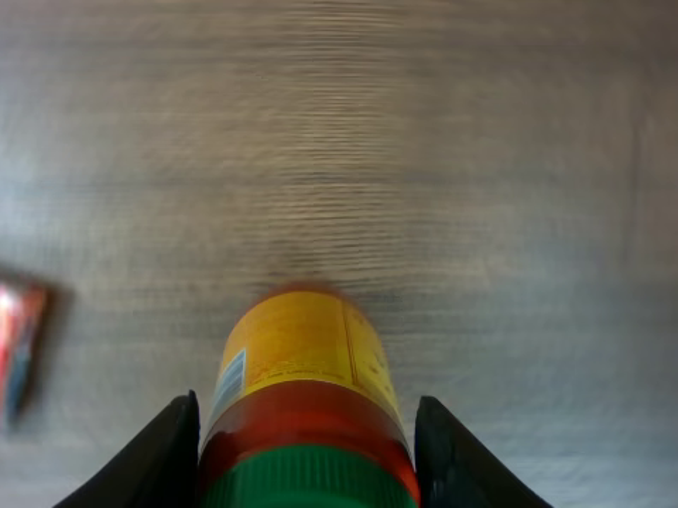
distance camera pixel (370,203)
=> It's about 219 millimetres away.
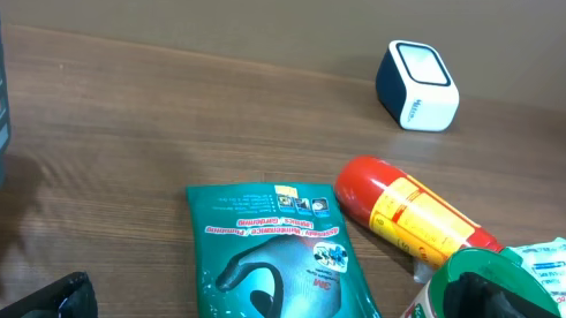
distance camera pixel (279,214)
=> It's about 322 millimetres away.
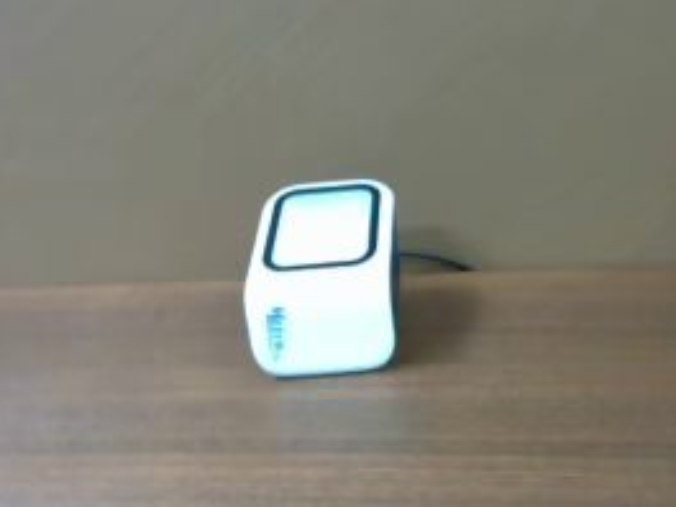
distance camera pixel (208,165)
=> It's about 668 millimetres away.
